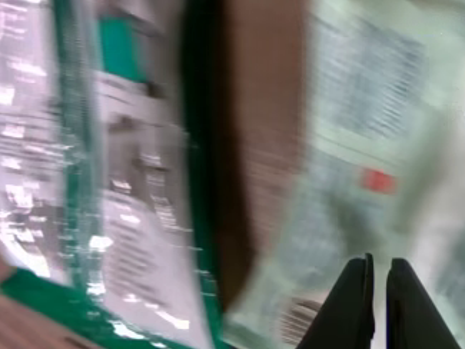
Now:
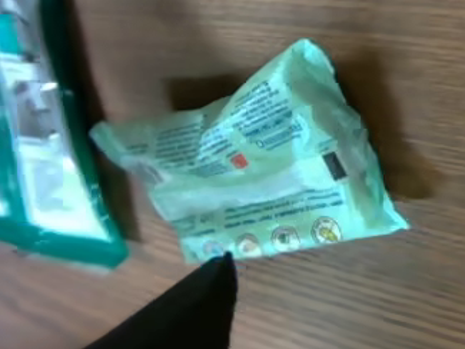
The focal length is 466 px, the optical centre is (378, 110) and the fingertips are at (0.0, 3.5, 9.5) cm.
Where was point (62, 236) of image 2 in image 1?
[140, 334]
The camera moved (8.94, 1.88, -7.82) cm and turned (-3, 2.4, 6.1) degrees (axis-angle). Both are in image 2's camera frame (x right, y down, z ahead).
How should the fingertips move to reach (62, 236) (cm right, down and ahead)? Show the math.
Same point in image 1: (140, 334)
Lens distortion: small
With the camera's turn undone = (140, 334) rotated by (3, -2.4, -6.1) degrees = (145, 334)
Parallax in y = 334 − 236 = 98 px
Pixels from centre = 334 − 110 = 224 px
Depth = (focal length × move down − pixels from centre × move ahead) ÷ parallax = (466 × 1.88 − 224 × (-7.82)) ÷ 98 = (876.08 − (-1751.68)) ÷ 98 = 2627.76 ÷ 98 = 26.8 cm
Right of the camera ≈ -18.5 cm
Down from the camera ≈ 7.4 cm
Offset = (right, down, depth) − fingertips = (-18.5, 7.4, 26.8) − (0.0, 3.5, 9.5) = (-18.5, 3.9, 17.3) cm
Between the fingers? no
